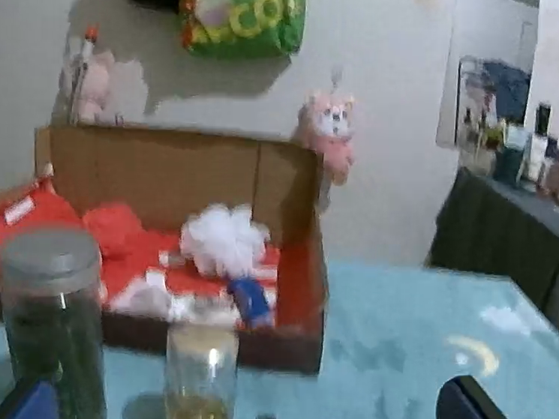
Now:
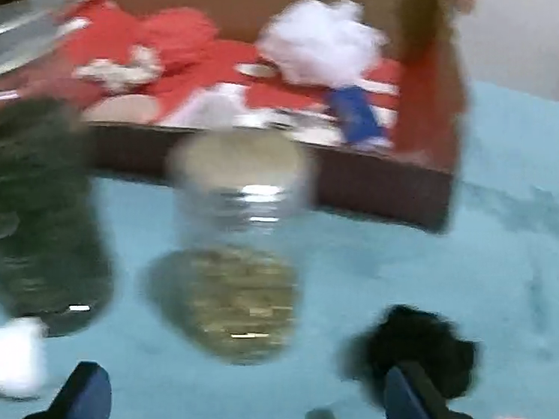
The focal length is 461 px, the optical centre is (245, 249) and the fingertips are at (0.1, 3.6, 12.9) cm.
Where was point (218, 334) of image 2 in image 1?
out of view
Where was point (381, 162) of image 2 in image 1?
[269, 333]
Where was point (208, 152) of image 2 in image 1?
[181, 340]
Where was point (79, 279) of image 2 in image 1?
[91, 410]
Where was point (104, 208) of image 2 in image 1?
[103, 366]
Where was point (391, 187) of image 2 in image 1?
[277, 349]
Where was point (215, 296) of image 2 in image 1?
out of view
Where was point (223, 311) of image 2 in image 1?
out of view
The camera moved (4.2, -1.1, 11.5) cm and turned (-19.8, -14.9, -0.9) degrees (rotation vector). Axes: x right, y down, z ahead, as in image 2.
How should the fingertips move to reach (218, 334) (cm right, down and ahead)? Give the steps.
In image 1: out of view, so can't triangulate
Estimated depth ~ 16.8 cm
Right of the camera = (x - centre x) * depth / focal length = (218 - 245) * 16.8 / 461 = -1.0 cm
Down from the camera = (y - centre y) * depth / focal length = (334 - 249) * 16.8 / 461 = 3.1 cm
From the fingertips = (right, down, depth) - fingertips = (-1.0, 3.1, 16.8) - (0.1, 3.6, 12.9) = (-1.1, -0.5, 3.9) cm
If I closed now, would that point be between the fingertips? no
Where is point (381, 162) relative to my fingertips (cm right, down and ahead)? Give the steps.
In image 1: (269, 333)
Lens distortion: too large to triangulate
Estimated depth ~ 20.0 cm
Right of the camera ~ 6.2 cm
Down from the camera ~ -4.0 cm
From the fingertips = (right, down, depth) - fingertips = (6.2, -4.0, 20.0) - (0.1, 3.6, 12.9) = (6.1, -7.6, 7.1) cm
If I closed now, would that point be between the fingertips? no
